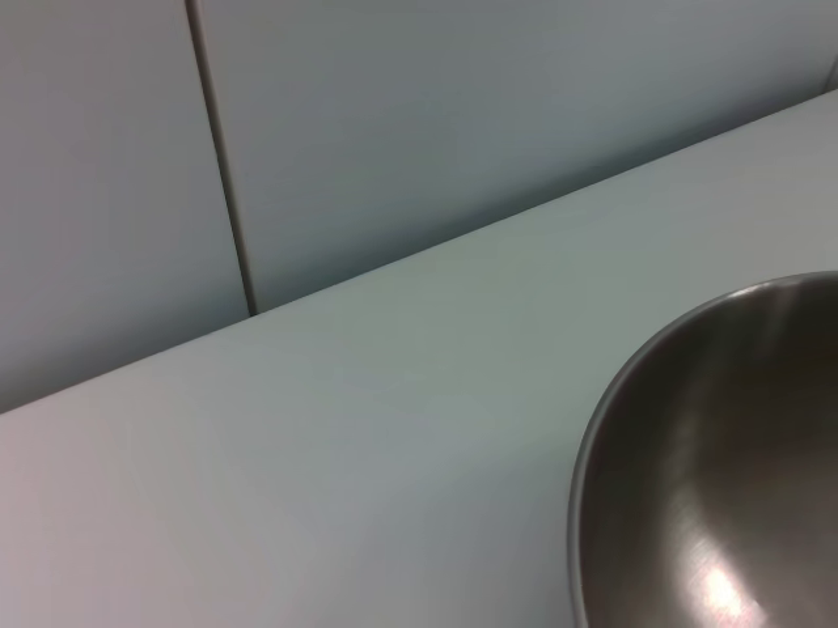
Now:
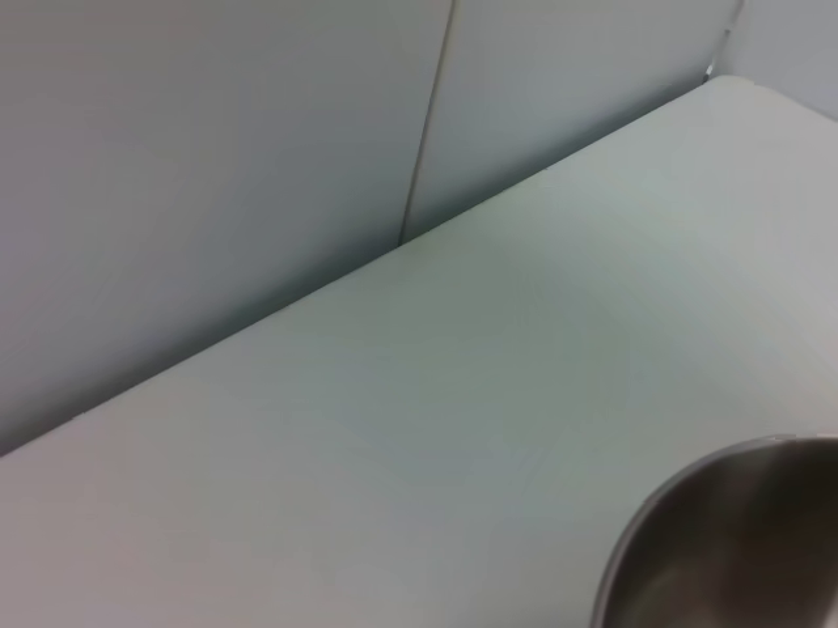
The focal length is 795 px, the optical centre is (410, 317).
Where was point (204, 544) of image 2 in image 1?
[689, 275]
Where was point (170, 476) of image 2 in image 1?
[656, 231]
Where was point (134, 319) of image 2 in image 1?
[624, 120]
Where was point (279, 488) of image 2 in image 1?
[743, 249]
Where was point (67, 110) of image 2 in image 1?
out of view
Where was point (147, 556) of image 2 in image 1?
[647, 276]
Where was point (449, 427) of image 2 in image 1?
out of view
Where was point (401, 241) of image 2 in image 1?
[822, 93]
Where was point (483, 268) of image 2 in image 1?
out of view
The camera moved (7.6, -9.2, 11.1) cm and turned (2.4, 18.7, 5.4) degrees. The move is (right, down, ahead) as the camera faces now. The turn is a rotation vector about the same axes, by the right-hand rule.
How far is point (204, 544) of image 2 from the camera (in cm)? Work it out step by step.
Same point in image 1: (689, 275)
Lens distortion: small
Corrected for the turn = (689, 275) rotated by (-2.4, -18.7, -5.4) degrees = (416, 297)
Disparity in y = 297 - 544 = -247 px
Pixels from centre = 297 - 317 = -20 px
Depth = (focal length × move down - pixels from centre × move ahead) / disparity = (795 × (-9.2) - (-20) × 11.1) / (-247) = (-7314 - (-222)) / (-247) = -7092 / (-247) = 28.7 cm
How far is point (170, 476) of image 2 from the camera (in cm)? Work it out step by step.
Same point in image 1: (656, 231)
Lens distortion: small
Corrected for the turn = (656, 231) rotated by (-2.4, -18.7, -5.4) degrees = (382, 258)
Disparity in y = 258 - 476 = -218 px
Pixels from centre = 258 - 317 = -59 px
Depth = (focal length × move down - pixels from centre × move ahead) / disparity = (795 × (-9.2) - (-59) × 11.1) / (-218) = (-7314 - (-654.9)) / (-218) = -6659.1 / (-218) = 30.5 cm
